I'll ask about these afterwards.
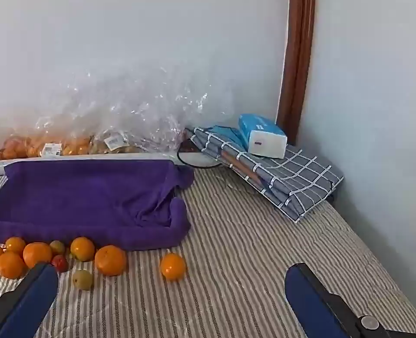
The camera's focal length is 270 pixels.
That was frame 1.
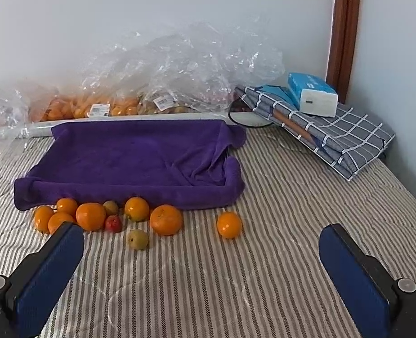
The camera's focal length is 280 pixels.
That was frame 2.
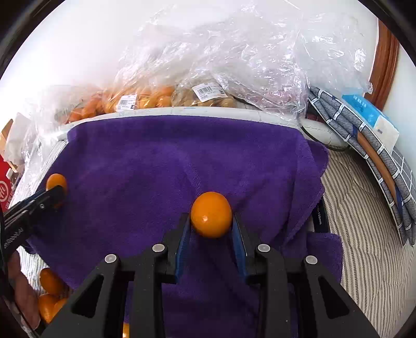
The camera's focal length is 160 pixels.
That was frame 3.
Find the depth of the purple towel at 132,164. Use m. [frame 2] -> 0.478 m
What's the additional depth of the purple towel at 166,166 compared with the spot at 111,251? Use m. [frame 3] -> 0.059 m
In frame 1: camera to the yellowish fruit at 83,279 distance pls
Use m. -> 0.280 m
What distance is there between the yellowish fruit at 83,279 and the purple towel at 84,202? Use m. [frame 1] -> 0.186 m
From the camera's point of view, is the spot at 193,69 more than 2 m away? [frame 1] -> no
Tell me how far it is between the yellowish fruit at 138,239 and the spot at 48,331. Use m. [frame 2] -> 0.163 m
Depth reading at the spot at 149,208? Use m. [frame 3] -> 0.142 m
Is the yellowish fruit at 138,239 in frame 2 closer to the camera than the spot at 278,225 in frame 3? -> no
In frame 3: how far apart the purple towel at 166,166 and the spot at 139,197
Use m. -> 0.046 m
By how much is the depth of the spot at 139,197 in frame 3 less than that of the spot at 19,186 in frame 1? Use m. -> 0.280 m
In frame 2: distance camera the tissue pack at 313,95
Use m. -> 0.548 m
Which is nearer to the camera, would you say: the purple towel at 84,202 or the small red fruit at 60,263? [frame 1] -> the small red fruit
